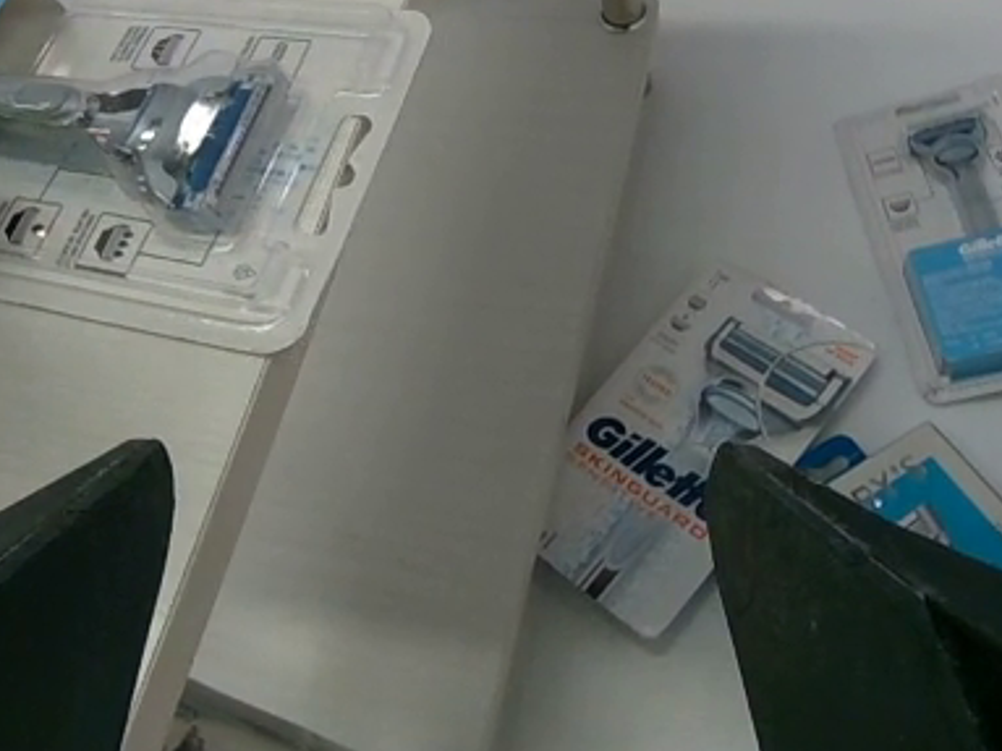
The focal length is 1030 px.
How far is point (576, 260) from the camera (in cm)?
55.5
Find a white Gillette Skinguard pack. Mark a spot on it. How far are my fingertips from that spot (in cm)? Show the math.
Where the fingertips would meet: at (419, 448), depth ≈ 14.9 cm
White Gillette Skinguard pack: at (744, 362), depth ≈ 55.1 cm
Ahead = object depth − fingertip depth = 55.1 − 14.9 = 40.2 cm
Right of the fingertips ≈ 16.6 cm
Down from the fingertips ≈ 0.5 cm
Distance = √(ahead² + right² + down²) = √(40.2² + 16.6² + 0.5²) = 43.5 cm
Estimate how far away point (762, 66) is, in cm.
66.8
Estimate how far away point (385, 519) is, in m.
0.506
